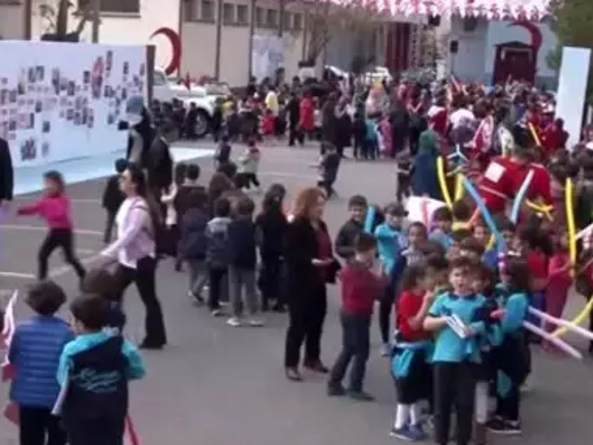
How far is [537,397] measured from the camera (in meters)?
12.0

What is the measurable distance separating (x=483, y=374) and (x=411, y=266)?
0.90 metres

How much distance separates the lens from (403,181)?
24026mm

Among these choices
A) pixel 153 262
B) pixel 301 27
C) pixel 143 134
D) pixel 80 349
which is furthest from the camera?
pixel 301 27

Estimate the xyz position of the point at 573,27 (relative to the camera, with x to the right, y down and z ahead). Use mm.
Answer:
(5870, -4139, 32482)

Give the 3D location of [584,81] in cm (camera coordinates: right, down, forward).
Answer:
(551, -270, 2933)

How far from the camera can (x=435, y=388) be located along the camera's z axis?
31.8 feet

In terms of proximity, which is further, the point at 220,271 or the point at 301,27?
the point at 301,27

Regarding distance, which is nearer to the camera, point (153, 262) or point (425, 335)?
point (425, 335)

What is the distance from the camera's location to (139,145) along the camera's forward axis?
18827 millimetres

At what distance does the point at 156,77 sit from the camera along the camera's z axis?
135 ft

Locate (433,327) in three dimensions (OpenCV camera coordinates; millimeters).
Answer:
(849, 651, 9484)

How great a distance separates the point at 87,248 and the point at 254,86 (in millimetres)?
29838

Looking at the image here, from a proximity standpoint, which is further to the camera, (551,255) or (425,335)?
(551,255)

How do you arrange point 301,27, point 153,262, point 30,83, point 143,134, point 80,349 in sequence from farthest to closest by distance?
point 301,27
point 30,83
point 143,134
point 153,262
point 80,349

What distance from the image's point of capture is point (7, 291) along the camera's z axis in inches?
598

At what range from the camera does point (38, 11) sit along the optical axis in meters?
51.3

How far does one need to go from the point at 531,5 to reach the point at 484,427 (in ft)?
117

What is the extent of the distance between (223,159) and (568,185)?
778 cm

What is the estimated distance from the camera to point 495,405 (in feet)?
36.0

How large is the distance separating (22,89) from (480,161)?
9550 mm

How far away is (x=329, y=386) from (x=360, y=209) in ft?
6.00

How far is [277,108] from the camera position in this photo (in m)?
42.9
